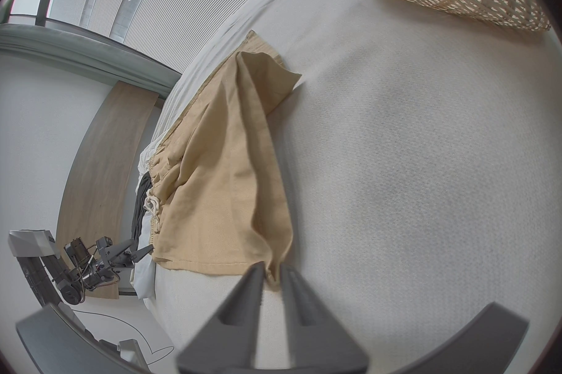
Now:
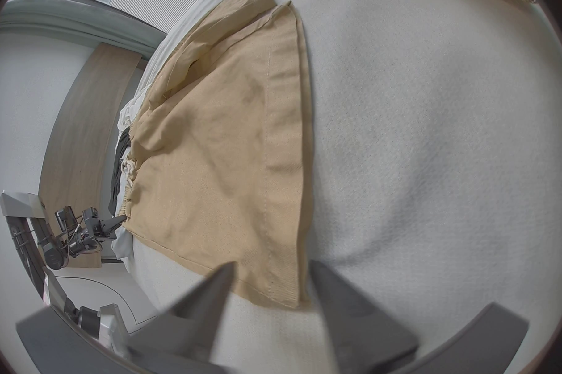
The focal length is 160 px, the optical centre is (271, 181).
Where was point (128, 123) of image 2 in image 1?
[149, 166]
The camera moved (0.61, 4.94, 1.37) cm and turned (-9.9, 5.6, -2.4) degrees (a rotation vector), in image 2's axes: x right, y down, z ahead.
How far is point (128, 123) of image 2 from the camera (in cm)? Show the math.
Match in image 1: (149, 166)
Lens distortion: too large to triangulate
Depth ≈ 43.1 cm
